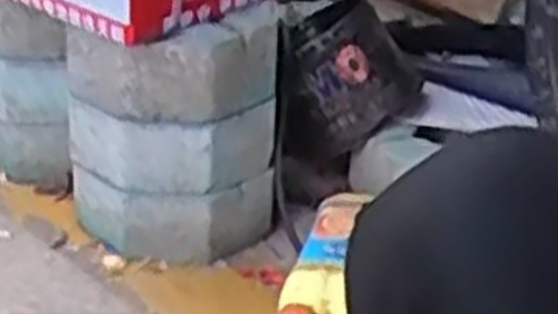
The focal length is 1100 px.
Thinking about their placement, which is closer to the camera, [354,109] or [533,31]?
[533,31]

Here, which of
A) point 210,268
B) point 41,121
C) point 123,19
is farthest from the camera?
point 41,121

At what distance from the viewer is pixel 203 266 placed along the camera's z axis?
1.048 meters

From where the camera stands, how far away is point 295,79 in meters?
1.107

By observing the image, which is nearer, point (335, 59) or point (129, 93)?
point (129, 93)

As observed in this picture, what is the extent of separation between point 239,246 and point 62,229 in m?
0.183

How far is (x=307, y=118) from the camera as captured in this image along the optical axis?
112.5 centimetres

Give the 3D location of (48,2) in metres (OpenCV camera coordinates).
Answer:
(-0.211, -0.142, 0.987)

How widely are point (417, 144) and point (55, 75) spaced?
383 mm

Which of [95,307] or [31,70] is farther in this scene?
[31,70]

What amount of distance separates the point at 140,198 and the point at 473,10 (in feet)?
2.981

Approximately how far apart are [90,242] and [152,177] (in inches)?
4.82

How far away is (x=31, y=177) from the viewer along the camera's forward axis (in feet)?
3.836

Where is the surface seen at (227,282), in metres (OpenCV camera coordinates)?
(-0.049, 0.117, 1.034)

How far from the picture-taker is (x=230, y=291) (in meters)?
1.024

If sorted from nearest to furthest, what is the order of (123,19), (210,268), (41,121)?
1. (123,19)
2. (210,268)
3. (41,121)

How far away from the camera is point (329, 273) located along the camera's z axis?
0.911 m

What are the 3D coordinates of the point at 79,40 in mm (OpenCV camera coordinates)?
(-184, -107, 999)

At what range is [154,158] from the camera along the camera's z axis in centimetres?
100.7

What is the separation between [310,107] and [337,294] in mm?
270

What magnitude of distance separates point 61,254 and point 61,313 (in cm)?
9.1

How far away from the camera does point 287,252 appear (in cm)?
108.9

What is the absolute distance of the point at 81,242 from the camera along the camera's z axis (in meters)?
1.090
